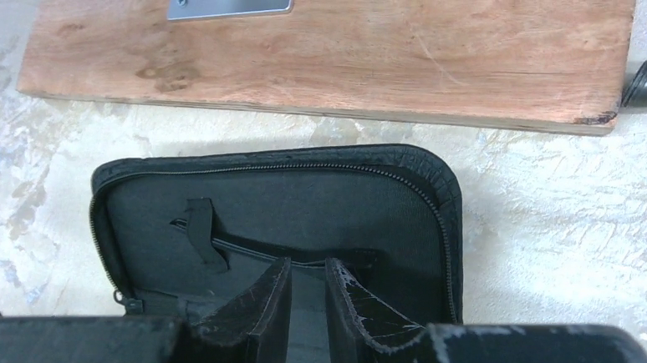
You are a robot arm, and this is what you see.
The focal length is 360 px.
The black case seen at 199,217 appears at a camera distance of 194mm.
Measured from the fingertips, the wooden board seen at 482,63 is 130mm away.
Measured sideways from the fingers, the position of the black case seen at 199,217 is 58mm left.
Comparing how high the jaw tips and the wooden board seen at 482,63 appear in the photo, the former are lower.
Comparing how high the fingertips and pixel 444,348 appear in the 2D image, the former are higher.
